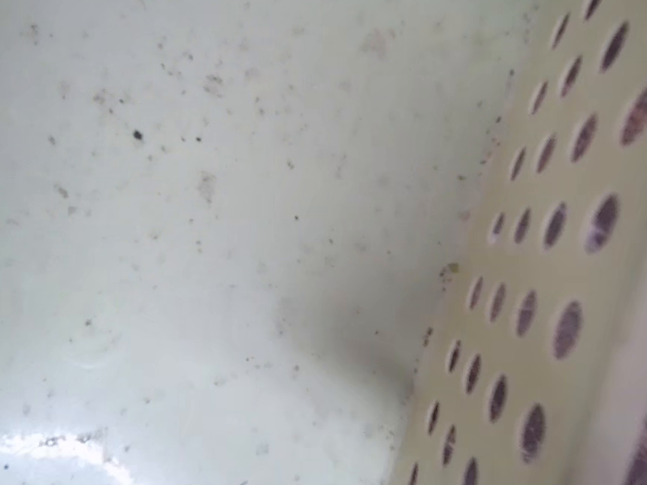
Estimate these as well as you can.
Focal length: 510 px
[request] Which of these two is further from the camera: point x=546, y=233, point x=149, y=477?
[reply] point x=149, y=477
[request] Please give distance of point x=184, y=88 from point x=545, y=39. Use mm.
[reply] 98mm
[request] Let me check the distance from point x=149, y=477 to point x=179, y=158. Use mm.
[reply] 89mm
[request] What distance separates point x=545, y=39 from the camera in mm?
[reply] 130mm
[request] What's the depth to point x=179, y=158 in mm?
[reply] 147mm
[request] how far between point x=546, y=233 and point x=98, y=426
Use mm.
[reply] 133mm
